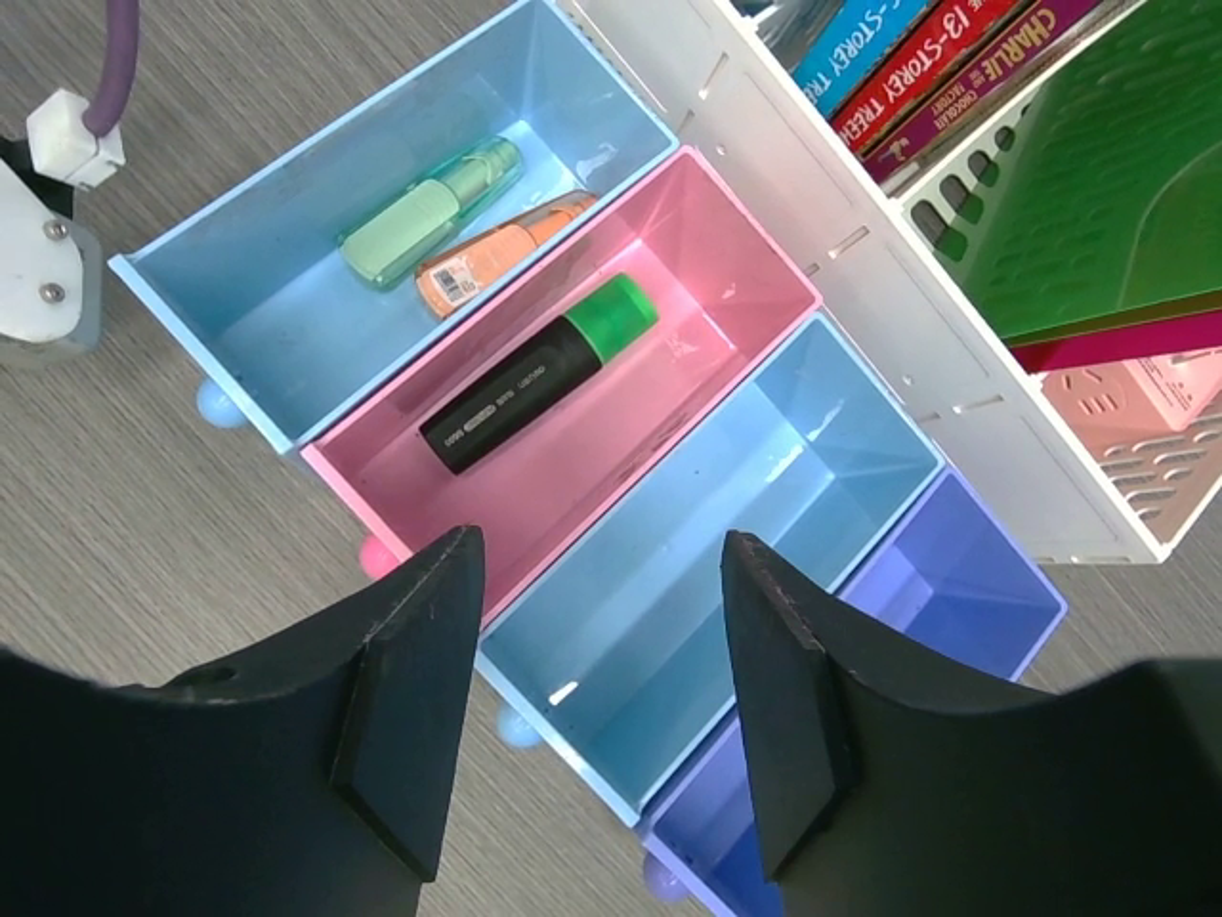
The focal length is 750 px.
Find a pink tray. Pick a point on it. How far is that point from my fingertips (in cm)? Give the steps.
Where the fingertips would meet: at (599, 548), depth ~ 14.9 cm
Pink tray: at (728, 295), depth ~ 30.6 cm
Ahead = object depth - fingertip depth = 30.6 - 14.9 = 15.7 cm
Right of the fingertips ~ 5.0 cm
Down from the fingertips ~ -8.4 cm
Distance = sqrt(ahead**2 + right**2 + down**2) = sqrt(15.7**2 + 5.0**2 + (-8.4)**2) = 18.5 cm
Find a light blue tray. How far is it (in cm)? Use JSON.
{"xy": [249, 281], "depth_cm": 26.5}
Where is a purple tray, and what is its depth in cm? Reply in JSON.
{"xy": [948, 577], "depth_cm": 32.3}
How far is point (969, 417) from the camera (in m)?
0.30
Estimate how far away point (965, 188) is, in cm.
37.5
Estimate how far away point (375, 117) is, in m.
0.24
